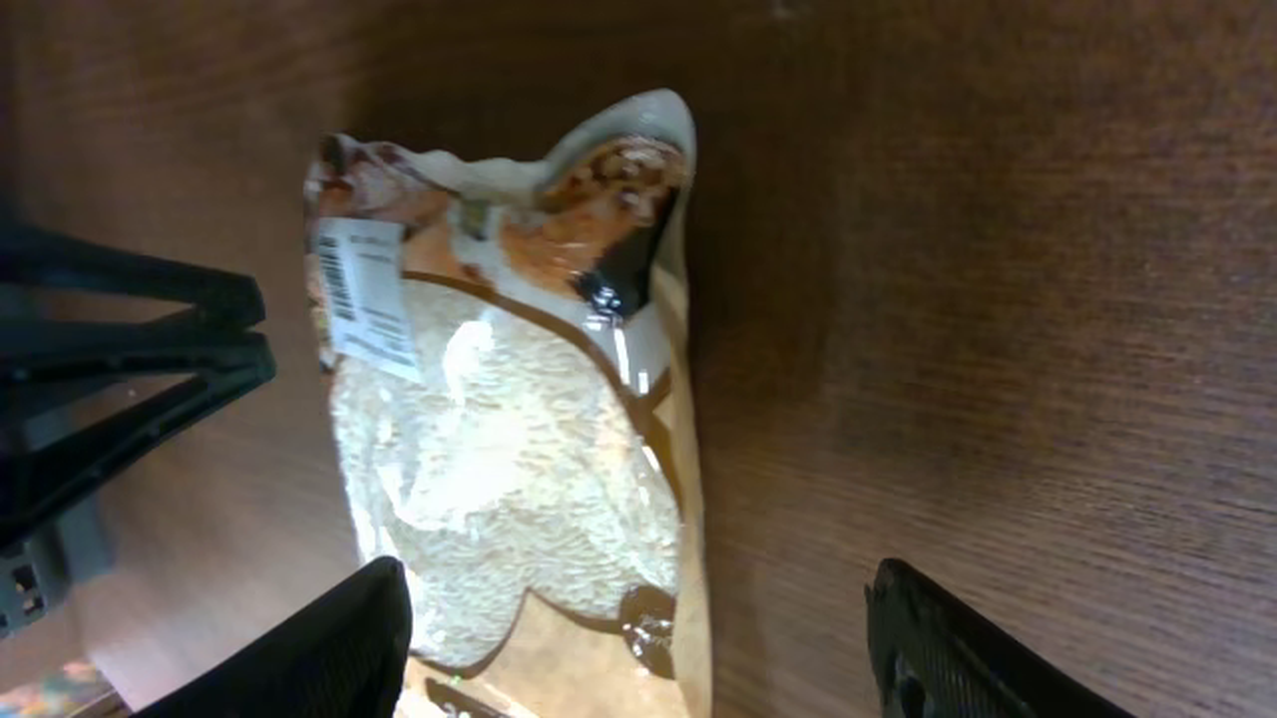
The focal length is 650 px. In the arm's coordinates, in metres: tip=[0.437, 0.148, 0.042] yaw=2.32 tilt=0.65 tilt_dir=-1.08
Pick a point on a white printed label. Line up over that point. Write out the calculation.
White printed label: at (352, 242)
Where the gripper would land: (774, 475)
Error right in the image ≈ -0.103 m
Error up in the image ≈ 0.043 m
Image right, in the arm's axes = (cos(yaw), sin(yaw)) = (cos(2.32), sin(2.32)) = (-0.681, 0.732)
Image up, in the arm's axes = (-sin(yaw), cos(yaw)) = (-0.732, -0.681)
Move = error right × image right + error up × image up = -0.103 × (-0.681, 0.732) + 0.043 × (-0.732, -0.681) = (0.039, -0.105) m
New position = tip + move = (0.437, 0.148) + (0.039, -0.105) = (0.476, 0.043) m
Length of the move = √(0.039² + (-0.105)²) = 0.112 m
Lined up before the move (within 0.02 m)? 0.112 ≥ 0.02, so no
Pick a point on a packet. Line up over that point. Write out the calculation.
Packet: at (499, 276)
Where the gripper would land: (774, 475)
Error right in the image ≈ -0.052 m
Error up in the image ≈ 0.039 m
Image right, in the arm's axes = (cos(yaw), sin(yaw)) = (cos(2.32), sin(2.32)) = (-0.681, 0.732)
Image up, in the arm's axes = (-sin(yaw), cos(yaw)) = (-0.732, -0.681)
Move = error right × image right + error up × image up = -0.052 × (-0.681, 0.732) + 0.039 × (-0.732, -0.681) = (0.007, -0.065) m
New position = tip + move = (0.437, 0.148) + (0.007, -0.065) = (0.444, 0.083) m
Length of the move = √(0.007² + (-0.065)²) = 0.065 m
Lined up before the move (within 0.02 m)? 0.065 ≥ 0.02, so no
